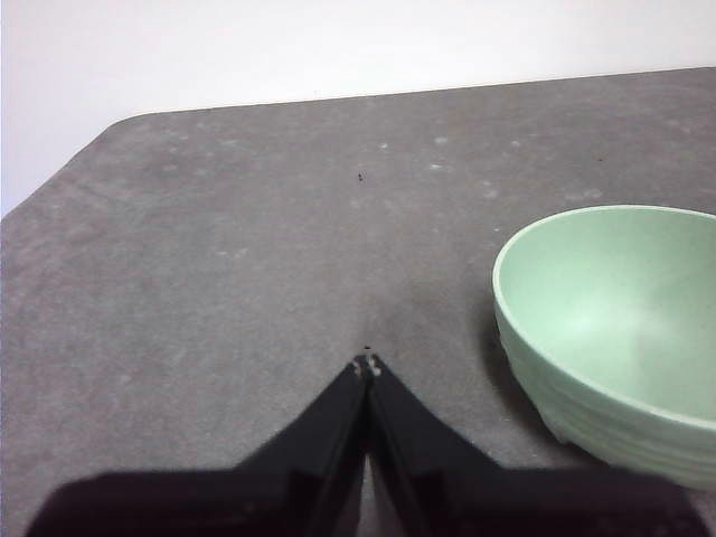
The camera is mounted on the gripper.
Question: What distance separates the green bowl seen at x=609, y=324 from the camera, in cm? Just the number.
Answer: 29

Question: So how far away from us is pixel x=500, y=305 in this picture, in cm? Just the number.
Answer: 21

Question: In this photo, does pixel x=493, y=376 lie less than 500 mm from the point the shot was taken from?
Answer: Yes.

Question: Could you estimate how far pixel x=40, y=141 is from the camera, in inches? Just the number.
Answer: 30

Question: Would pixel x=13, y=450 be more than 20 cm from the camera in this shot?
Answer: Yes.

